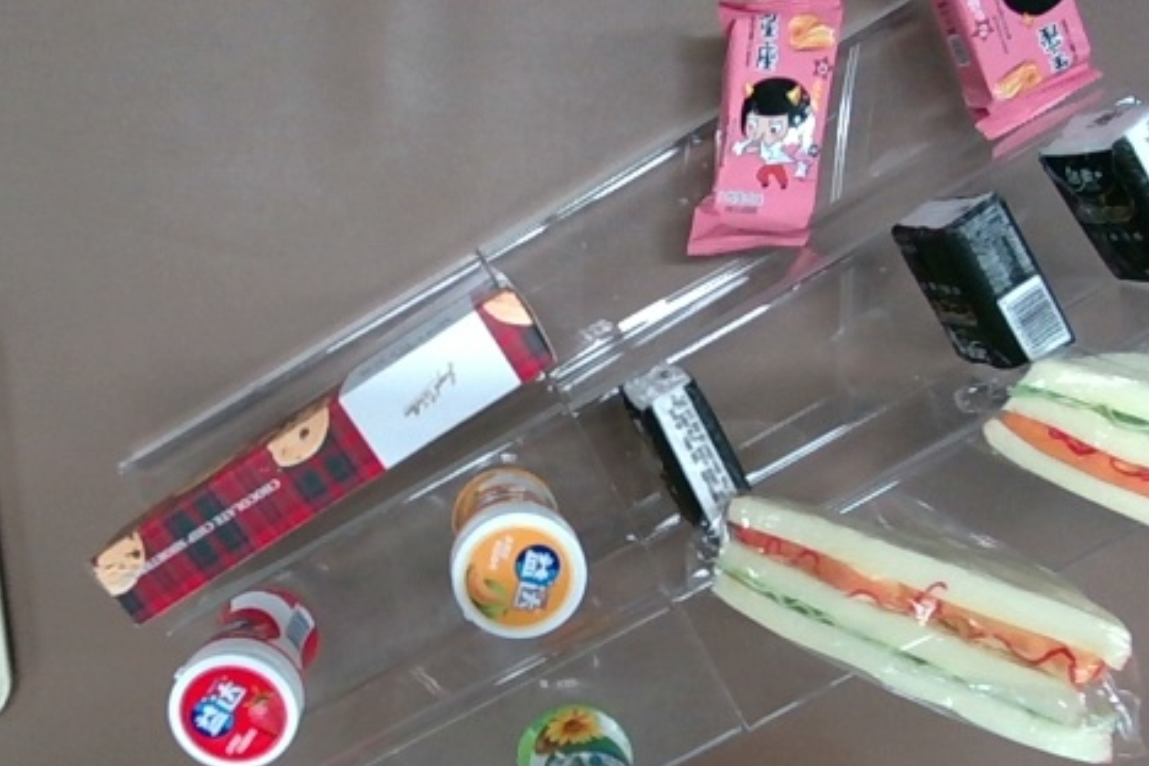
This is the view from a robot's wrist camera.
What's the sandwich at (983, 637)'s width, in centimetres? Answer: 6.0 cm
depth from camera for the sandwich at (983, 637)
Give it in centimetres. Answer: 32.8 cm
